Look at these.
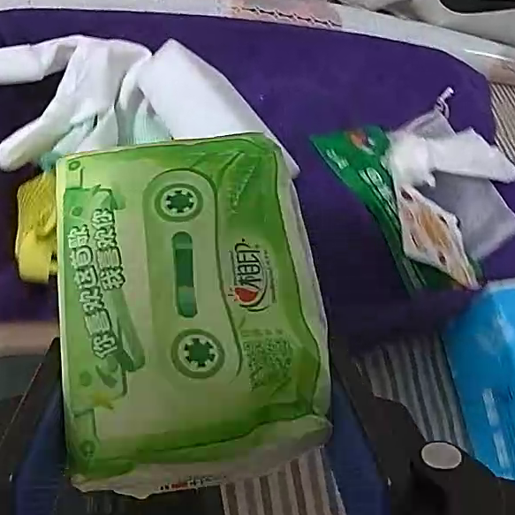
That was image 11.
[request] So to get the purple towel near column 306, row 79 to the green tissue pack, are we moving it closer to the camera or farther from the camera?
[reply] closer
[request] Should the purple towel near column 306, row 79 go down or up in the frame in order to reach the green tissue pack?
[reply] down
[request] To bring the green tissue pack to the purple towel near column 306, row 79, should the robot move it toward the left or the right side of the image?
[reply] right
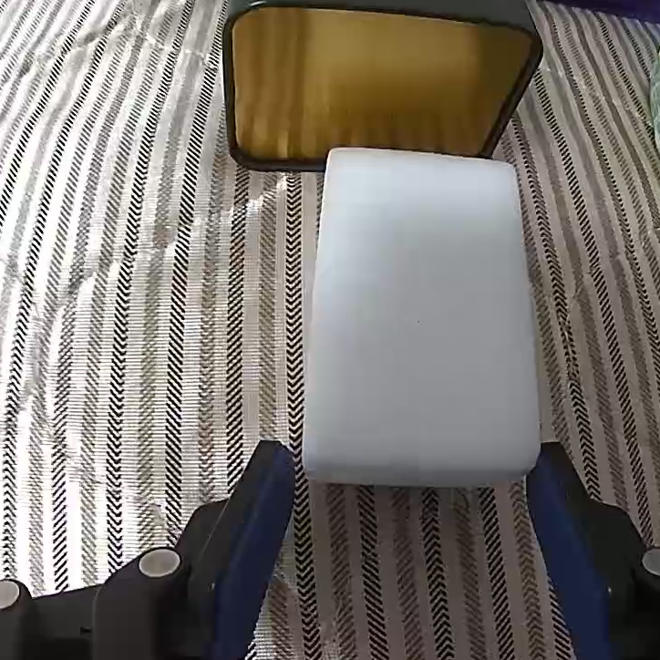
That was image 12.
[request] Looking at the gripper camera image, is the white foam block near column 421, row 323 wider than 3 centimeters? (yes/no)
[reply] yes
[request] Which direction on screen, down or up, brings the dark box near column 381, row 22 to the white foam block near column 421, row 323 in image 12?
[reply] down
